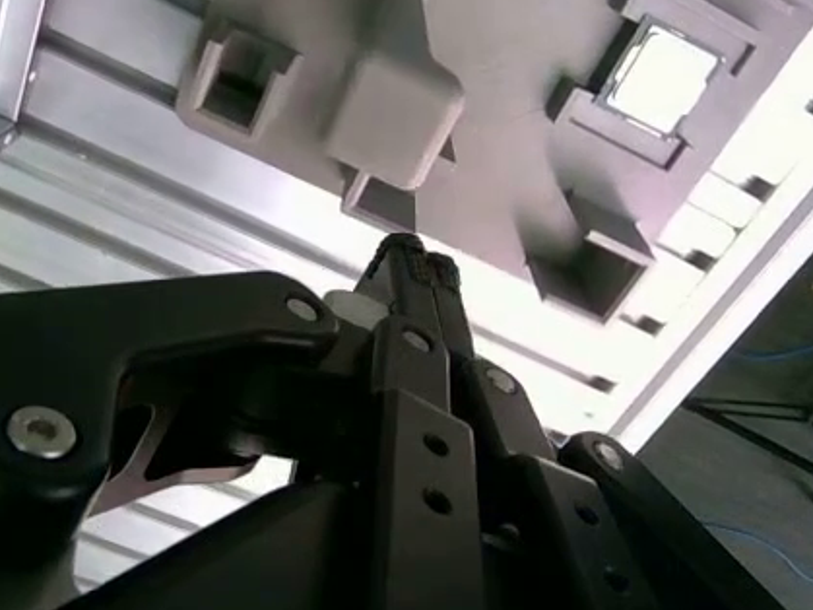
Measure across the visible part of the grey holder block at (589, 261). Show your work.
Real size ~ 4.4 cm
Edges: (562, 301), (620, 216)
Size in pixels = sqrt((620 - 562)**2 + (301 - 216)**2) = 103 px
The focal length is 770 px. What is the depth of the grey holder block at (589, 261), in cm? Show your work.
Distance = focal length * real size / size in pixels = 770 * 4.4 / 103 = 32.9 cm
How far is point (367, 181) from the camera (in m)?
0.330
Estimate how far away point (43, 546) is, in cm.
7.4
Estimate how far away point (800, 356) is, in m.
1.357
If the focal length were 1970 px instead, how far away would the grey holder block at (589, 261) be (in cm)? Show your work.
Distance = focal length * real size / size in pixels = 1970 * 4.4 / 103 = 84.2 cm
